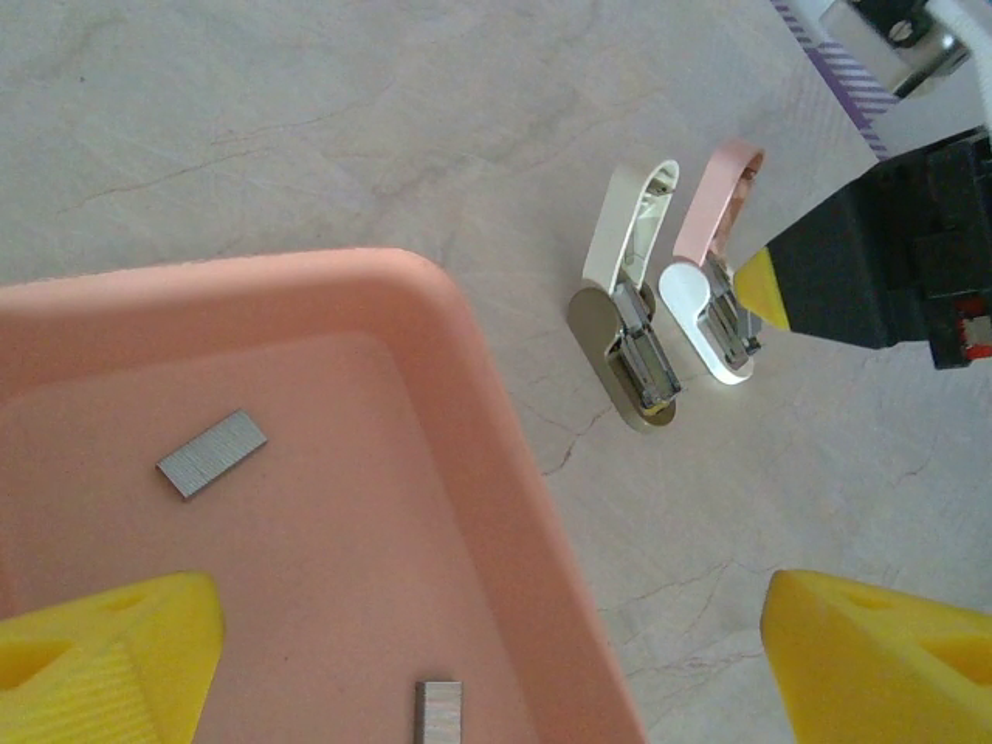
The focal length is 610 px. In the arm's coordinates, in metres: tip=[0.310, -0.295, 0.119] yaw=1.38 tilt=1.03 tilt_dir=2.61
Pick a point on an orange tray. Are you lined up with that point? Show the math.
Orange tray: at (383, 549)
Going straight down, the gripper lands at: (322, 644)
Error right in the picture ≈ 0.015 m
Error up in the picture ≈ 0.027 m
Picture right, in the arm's axes = (cos(yaw), sin(yaw)) = (cos(1.38), sin(1.38)) = (0.190, 0.982)
Picture up, in the arm's axes = (-sin(yaw), cos(yaw)) = (-0.982, 0.190)
Move = error right × picture right + error up × picture up = 0.015 × (0.190, 0.982) + 0.027 × (-0.982, 0.190) = (-0.024, 0.020) m
Goal = tip + move = (0.310, -0.295) + (-0.024, 0.020) = (0.286, -0.275) m
Length of the move = √((-0.024)² + 0.020²) = 0.031 m
Lined up (within 0.02 m)? 0.031 ≥ 0.02, so no
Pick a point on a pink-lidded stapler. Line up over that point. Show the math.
Pink-lidded stapler: at (718, 326)
Going straight down, the gripper lands at: (322, 644)
Error right in the picture ≈ 0.165 m
Error up in the picture ≈ 0.141 m
Picture right, in the arm's axes = (cos(yaw), sin(yaw)) = (cos(1.38), sin(1.38)) = (0.190, 0.982)
Picture up, in the arm's axes = (-sin(yaw), cos(yaw)) = (-0.982, 0.190)
Move = error right × picture right + error up × picture up = 0.165 × (0.190, 0.982) + 0.141 × (-0.982, 0.190) = (-0.107, 0.189) m
Goal = tip + move = (0.310, -0.295) + (-0.107, 0.189) = (0.203, -0.106) m
Length of the move = √((-0.107)² + 0.189²) = 0.217 m
Lined up before moving (within 0.02 m)? 0.217 ≥ 0.02, so no
